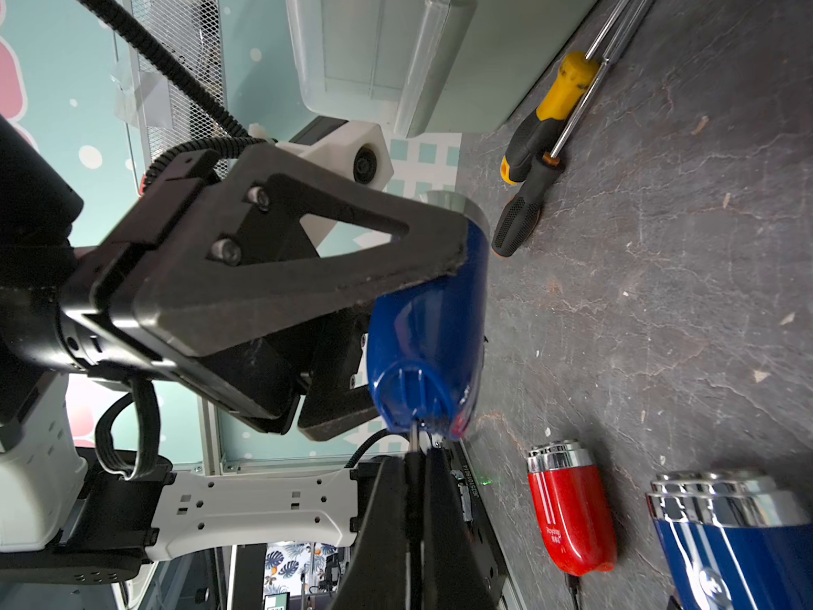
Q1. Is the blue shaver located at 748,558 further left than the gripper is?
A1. no

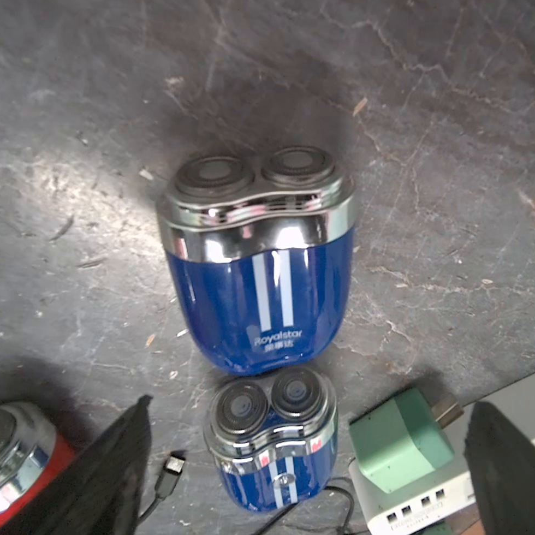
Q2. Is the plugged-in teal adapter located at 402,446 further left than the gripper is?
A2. no

